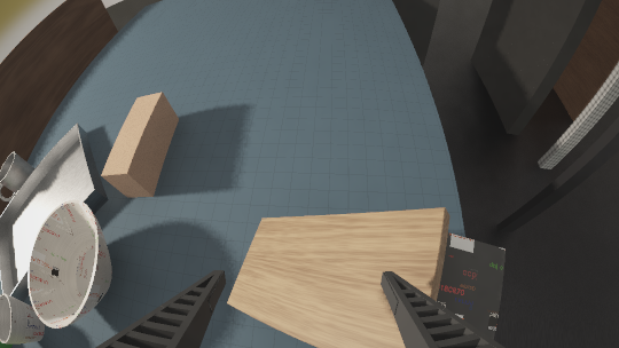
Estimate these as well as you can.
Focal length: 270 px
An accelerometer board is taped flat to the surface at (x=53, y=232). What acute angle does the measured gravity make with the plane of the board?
Approx. 27 deg.

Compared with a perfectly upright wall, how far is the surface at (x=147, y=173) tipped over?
Approx. 0 deg.

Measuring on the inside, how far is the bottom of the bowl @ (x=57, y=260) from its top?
Approx. 7.1 cm.

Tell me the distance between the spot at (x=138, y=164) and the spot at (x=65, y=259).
Approx. 20.4 cm.

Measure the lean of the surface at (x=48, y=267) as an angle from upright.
Approx. 31 deg.

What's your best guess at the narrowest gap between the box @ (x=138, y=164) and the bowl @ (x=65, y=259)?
Approx. 4.8 cm.

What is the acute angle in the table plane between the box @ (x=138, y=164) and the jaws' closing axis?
Approx. 89 deg.

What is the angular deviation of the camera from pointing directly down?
Approx. 32 deg.

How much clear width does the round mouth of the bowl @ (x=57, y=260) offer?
Approx. 16.9 cm.

